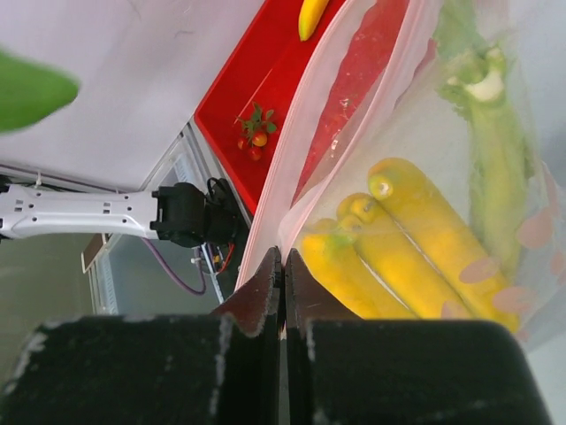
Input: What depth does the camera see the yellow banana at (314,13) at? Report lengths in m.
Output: Depth: 0.561 m.
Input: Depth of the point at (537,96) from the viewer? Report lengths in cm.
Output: 34.9 cm or so.
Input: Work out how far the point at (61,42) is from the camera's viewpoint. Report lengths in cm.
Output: It's 56.6 cm away.
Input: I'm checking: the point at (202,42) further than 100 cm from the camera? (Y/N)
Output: N
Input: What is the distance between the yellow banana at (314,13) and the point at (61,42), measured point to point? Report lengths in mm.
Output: About 421 mm.
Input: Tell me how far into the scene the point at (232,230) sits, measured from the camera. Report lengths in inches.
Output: It's 22.7 in away.
